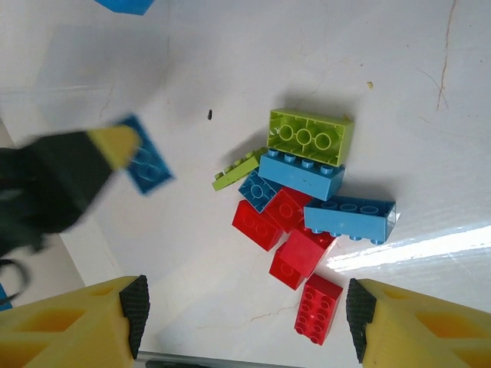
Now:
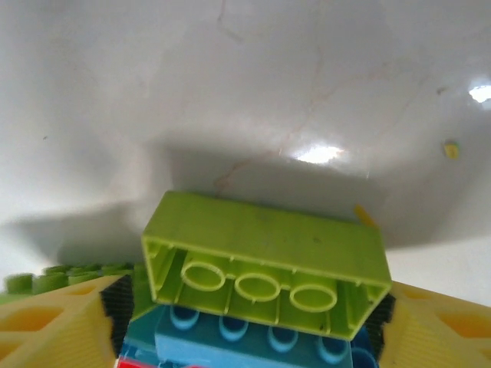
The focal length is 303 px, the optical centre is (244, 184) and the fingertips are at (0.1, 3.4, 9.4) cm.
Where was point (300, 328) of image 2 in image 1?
[317, 160]
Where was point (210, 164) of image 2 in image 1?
[294, 99]
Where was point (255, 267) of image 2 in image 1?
[301, 124]
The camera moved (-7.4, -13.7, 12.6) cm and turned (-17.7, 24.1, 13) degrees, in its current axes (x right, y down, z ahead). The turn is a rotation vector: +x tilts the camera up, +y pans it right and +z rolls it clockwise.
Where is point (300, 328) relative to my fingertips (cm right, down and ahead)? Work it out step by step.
Same point in image 1: (317, 160)
Lens distortion: small
Without the rotation = (317, 160) rotated by (17.7, -24.1, -13) degrees = (169, 58)
Shift in y = 58 - 328 = -270 px
Pixels from centre = 58 - 184 = -126 px
Depth = (focal length · move down - pixels from centre · move ahead) / shift = (303 · (-13.7) - (-126) · 12.6) / (-270) = (-4151.1 - (-1587.6)) / (-270) = -2563.5 / (-270) = 9.5 cm
Right of the camera = (x - centre x) · depth / focal length = (300 - 244) · 9.5 / 303 = 1.8 cm
Down from the camera = (y - centre y) · depth / focal length = (328 - 184) · 9.5 / 303 = 4.5 cm
Offset = (right, down, depth) - fingertips = (1.8, 4.5, 9.5) - (0.1, 3.4, 9.4) = (1.7, 1.1, 0.1) cm
Between the fingers? maybe
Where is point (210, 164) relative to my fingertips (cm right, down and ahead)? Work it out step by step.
Same point in image 1: (294, 99)
Lens distortion: small
Without the rotation = (294, 99) rotated by (17.7, -24.1, -13) degrees = (125, -17)
Shift in y = -17 - 164 = -181 px
Pixels from centre = -17 - 184 = -201 px
Depth = (focal length · move down - pixels from centre · move ahead) / shift = (303 · (-13.7) - (-201) · 12.6) / (-181) = (-4151.1 - (-2532.6)) / (-181) = -1618.5 / (-181) = 8.9 cm
Right of the camera = (x - centre x) · depth / focal length = (210 - 244) · 8.9 / 303 = -1.0 cm
Down from the camera = (y - centre y) · depth / focal length = (164 - 184) · 8.9 / 303 = -0.6 cm
Offset = (right, down, depth) - fingertips = (-1.0, -0.6, 8.9) - (0.1, 3.4, 9.4) = (-1.1, -4.0, -0.5) cm
Between the fingers? no
